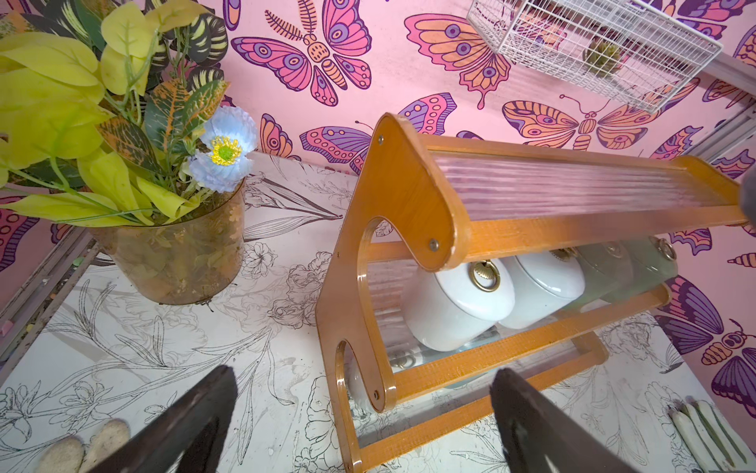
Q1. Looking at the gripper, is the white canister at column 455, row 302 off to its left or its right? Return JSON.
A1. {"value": "right"}

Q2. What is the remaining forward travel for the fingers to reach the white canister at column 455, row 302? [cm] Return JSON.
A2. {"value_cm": 9.2}

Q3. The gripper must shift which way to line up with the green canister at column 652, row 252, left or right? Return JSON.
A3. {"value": "right"}

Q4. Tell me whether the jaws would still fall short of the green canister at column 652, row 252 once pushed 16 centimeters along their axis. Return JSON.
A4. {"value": true}

